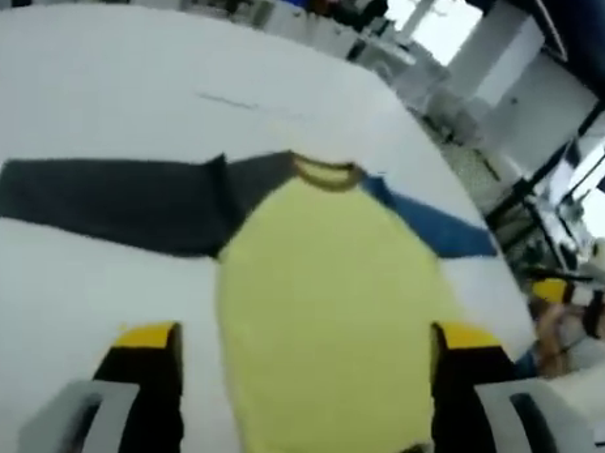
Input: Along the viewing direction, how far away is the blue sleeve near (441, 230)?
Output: Approximately 0.51 metres.
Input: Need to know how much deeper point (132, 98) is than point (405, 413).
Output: Approximately 0.11 metres.
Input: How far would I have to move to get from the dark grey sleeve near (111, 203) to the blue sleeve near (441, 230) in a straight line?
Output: Approximately 0.56 metres.
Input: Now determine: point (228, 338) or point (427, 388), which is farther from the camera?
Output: Point (427, 388).
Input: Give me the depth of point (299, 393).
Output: Approximately 0.23 metres.
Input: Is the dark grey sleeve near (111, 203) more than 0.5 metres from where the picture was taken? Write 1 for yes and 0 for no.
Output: 0
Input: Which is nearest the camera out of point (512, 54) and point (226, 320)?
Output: Point (226, 320).
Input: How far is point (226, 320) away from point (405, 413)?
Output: Approximately 0.23 metres.
